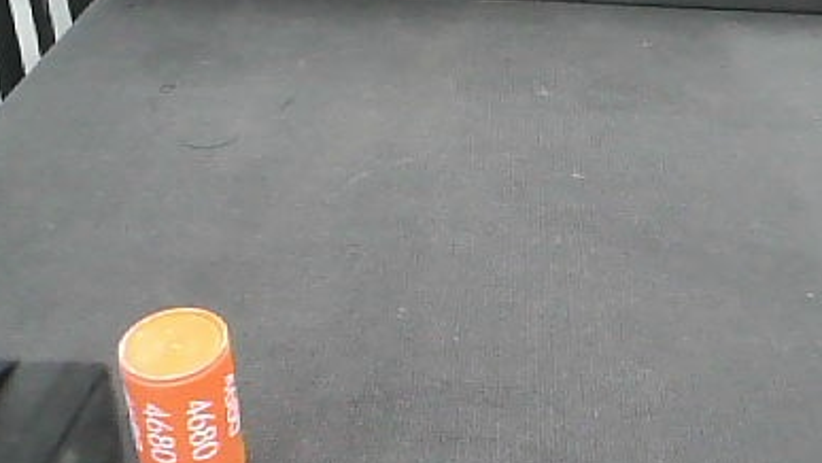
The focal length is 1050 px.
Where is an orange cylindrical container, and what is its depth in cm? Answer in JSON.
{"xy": [175, 355], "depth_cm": 43.4}
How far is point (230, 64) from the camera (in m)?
0.820
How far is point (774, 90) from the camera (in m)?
0.800
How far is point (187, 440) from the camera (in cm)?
43.6
